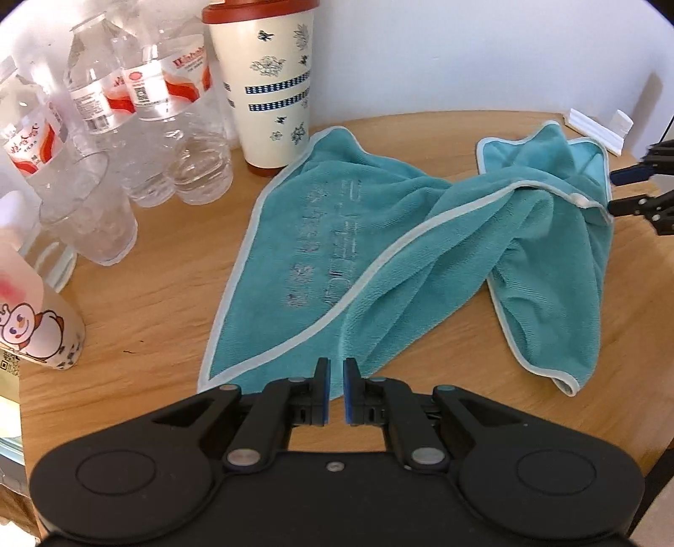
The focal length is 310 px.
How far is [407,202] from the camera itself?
253mm

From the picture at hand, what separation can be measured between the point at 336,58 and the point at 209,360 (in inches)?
11.72

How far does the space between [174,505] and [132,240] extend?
279 mm

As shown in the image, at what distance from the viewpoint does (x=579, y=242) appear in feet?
0.667

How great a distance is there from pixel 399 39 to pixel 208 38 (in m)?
0.193

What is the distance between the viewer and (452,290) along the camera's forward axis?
21.4 cm

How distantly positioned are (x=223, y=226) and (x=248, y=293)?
0.248ft

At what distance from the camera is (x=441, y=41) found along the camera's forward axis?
10.25 inches

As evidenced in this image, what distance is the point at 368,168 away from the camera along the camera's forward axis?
0.893 ft

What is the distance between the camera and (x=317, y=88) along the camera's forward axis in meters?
0.287

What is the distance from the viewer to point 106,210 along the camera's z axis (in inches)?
8.00

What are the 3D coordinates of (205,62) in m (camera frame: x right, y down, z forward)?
(-0.099, -0.166, 0.181)

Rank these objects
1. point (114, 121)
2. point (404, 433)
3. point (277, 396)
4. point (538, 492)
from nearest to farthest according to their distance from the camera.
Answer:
point (538, 492) → point (404, 433) → point (277, 396) → point (114, 121)

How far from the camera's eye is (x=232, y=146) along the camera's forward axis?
1.012 feet

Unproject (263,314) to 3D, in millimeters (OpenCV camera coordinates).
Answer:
(-52, 22, 221)

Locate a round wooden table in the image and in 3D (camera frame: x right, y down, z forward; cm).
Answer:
[160,269], at (-15.1, -1.1, 24.2)

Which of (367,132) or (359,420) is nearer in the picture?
(359,420)

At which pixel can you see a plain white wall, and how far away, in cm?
(464, 55), 28.0 cm

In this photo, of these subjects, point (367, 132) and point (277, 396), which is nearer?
point (277, 396)
